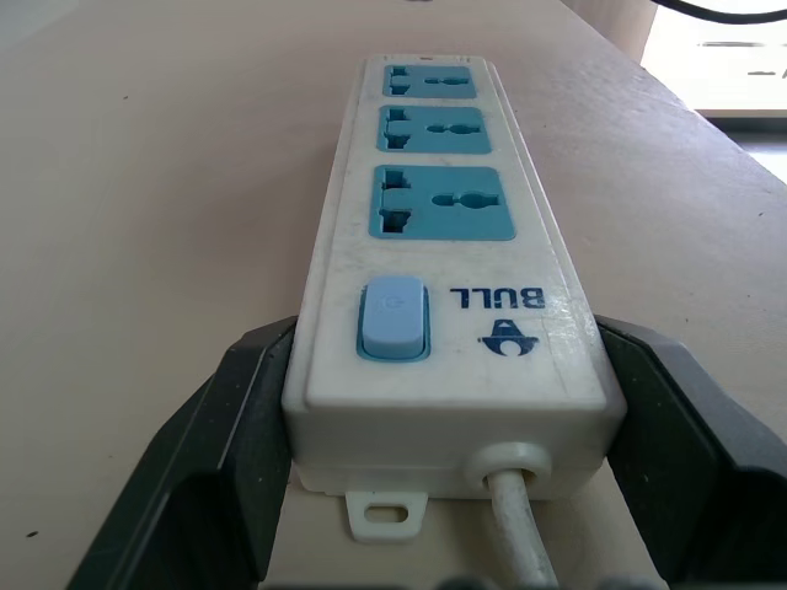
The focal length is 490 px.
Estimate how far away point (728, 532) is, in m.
0.063
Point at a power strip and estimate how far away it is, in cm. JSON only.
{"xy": [449, 365], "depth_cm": 8.3}
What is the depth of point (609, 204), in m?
0.180
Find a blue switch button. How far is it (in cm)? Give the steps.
Location: (395, 314)
Endpoints: (360, 318), (427, 318)
Size in the image = 427 - 360 = 67 px
Actual size ~ 1.2 cm
Distance from the camera = focal length * actual size / size in the image = 490 * 1.2 / 67 = 8.8 cm
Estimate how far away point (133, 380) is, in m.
0.118
